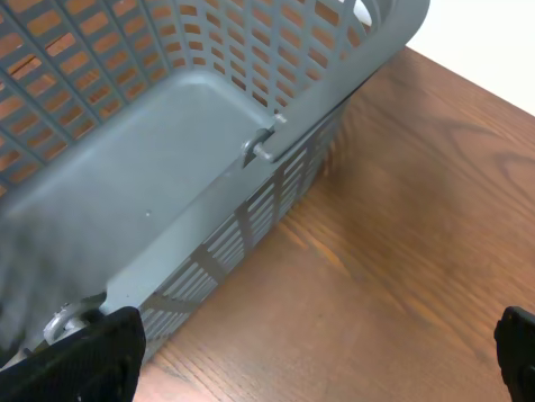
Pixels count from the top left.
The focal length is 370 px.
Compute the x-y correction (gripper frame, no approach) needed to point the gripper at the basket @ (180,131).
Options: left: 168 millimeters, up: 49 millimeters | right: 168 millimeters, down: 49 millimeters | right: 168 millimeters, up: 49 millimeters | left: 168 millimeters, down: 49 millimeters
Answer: left: 168 millimeters, down: 49 millimeters
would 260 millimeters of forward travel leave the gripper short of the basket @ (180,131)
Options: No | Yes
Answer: Yes
